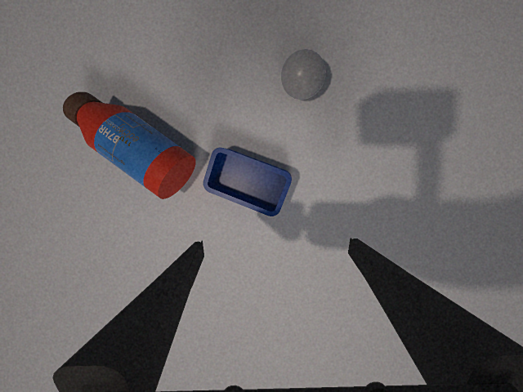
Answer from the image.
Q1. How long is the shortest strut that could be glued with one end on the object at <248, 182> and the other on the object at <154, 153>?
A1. About 0.016m

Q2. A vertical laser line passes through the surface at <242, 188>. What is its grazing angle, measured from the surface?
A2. About 90 deg

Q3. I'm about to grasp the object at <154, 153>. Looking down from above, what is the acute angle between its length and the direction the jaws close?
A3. About 36 deg

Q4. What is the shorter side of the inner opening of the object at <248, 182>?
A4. About 0.033m

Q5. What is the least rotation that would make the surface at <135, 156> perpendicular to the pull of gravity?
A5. About 6 deg

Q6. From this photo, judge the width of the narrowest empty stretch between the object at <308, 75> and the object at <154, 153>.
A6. About 0.096m

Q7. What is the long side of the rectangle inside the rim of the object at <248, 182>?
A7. About 0.064m

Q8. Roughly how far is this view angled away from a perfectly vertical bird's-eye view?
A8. About 12 deg

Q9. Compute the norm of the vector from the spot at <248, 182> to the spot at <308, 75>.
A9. About 0.100m

